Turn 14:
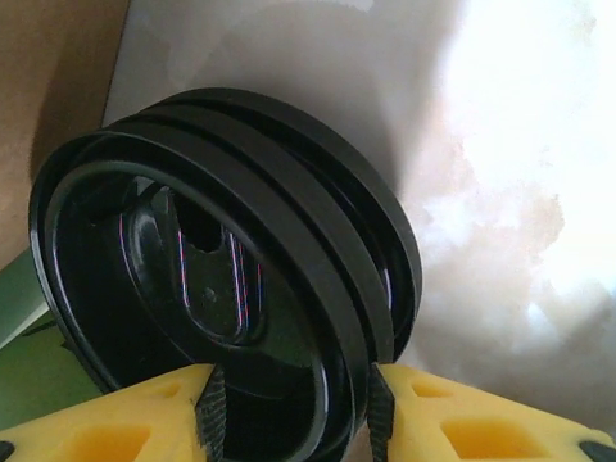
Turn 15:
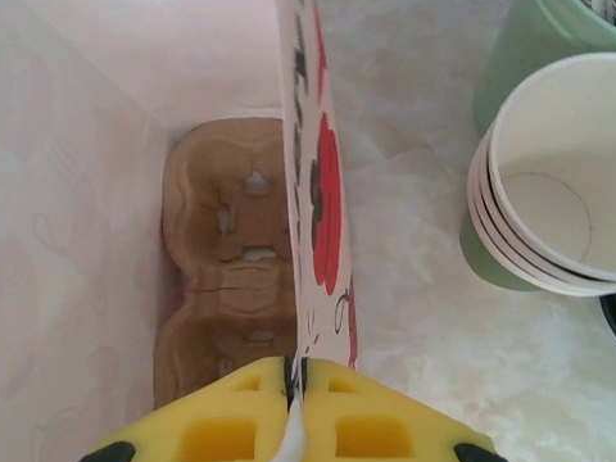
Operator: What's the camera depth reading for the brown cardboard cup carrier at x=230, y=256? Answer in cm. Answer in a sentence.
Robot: The distance between the lens and the brown cardboard cup carrier at x=230, y=256 is 30.7 cm.
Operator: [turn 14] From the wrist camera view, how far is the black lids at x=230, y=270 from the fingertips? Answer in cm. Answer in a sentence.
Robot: The gap between the jaw tips and the black lids at x=230, y=270 is about 3.9 cm.
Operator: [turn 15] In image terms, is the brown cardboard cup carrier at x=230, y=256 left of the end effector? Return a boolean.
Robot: true
